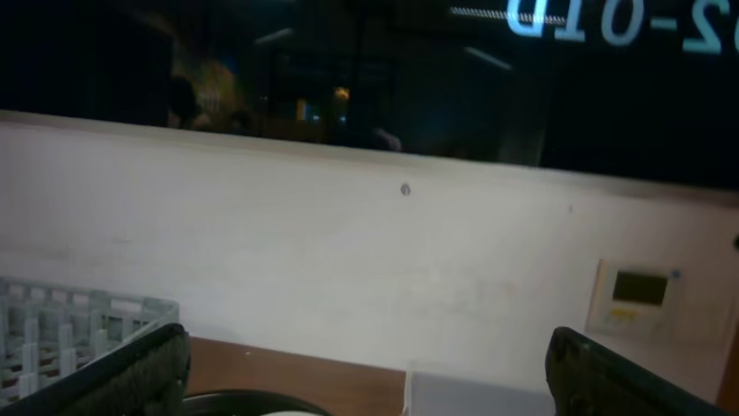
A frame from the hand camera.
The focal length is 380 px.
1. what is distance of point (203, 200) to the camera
0.686 meters
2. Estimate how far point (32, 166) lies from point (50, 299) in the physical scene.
0.260 meters
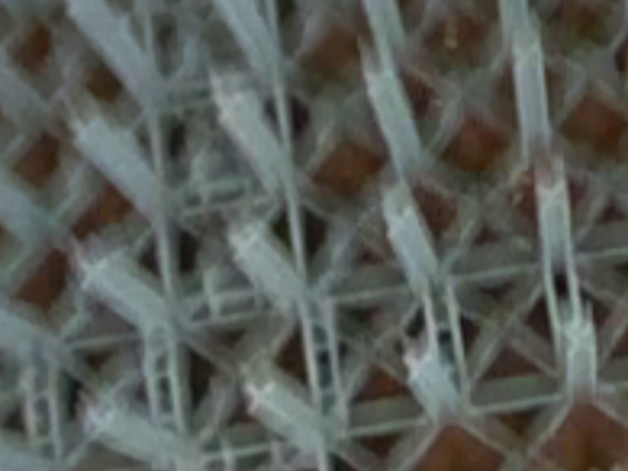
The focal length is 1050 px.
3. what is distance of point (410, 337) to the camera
0.431 meters
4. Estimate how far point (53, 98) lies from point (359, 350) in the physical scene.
0.180 meters
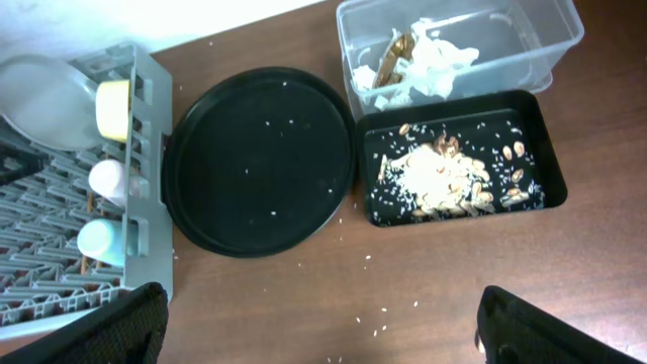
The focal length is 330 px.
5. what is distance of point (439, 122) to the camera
0.541 meters
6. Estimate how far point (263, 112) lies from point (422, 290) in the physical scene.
0.414 meters
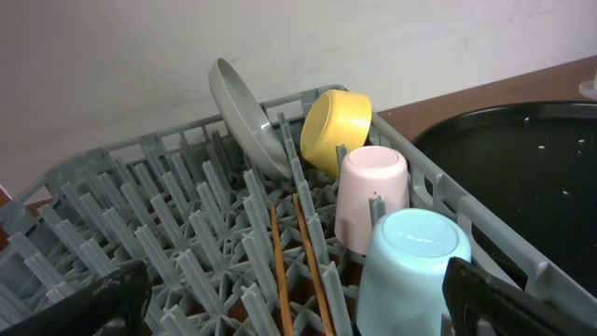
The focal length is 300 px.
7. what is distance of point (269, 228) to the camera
0.361 meters
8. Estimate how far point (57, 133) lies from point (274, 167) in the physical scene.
0.490 meters
